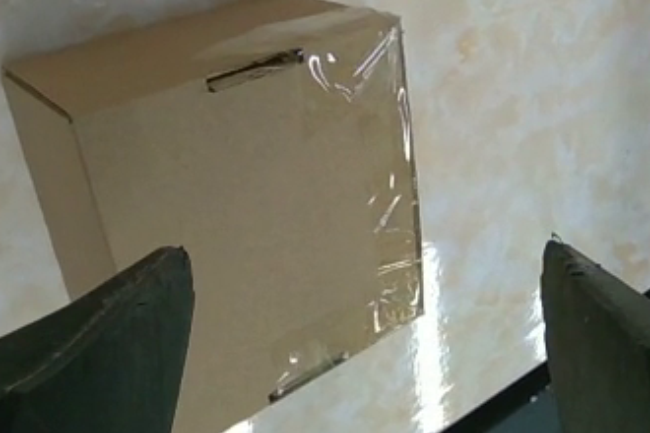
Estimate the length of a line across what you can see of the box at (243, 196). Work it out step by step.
Real size ≈ 12.2 cm
Edge pixels: (191, 18), (299, 387)
Size in the image = √((299 − 191)² + (387 − 18)²) = 384 px
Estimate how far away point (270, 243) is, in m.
0.224
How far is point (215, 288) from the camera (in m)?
0.216
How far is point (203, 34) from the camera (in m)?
0.232
